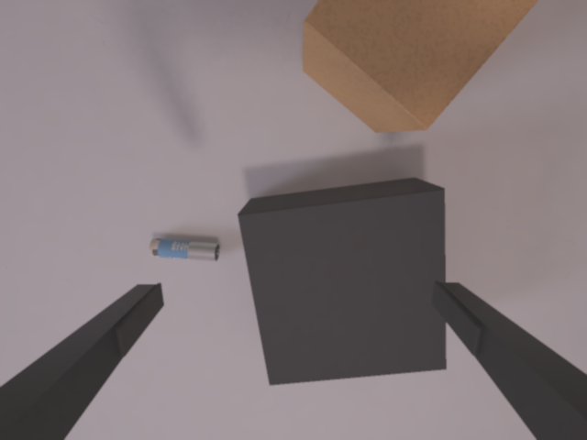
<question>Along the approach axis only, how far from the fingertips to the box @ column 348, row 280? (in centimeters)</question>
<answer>7</answer>
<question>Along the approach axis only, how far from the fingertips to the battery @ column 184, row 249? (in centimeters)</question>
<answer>11</answer>
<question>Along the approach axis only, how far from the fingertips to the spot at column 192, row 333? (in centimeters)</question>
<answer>12</answer>
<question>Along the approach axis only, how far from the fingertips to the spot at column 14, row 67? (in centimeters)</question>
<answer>12</answer>
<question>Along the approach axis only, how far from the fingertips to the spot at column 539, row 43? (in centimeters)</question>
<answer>12</answer>
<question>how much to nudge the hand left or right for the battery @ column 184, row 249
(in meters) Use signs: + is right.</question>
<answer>-0.08</answer>
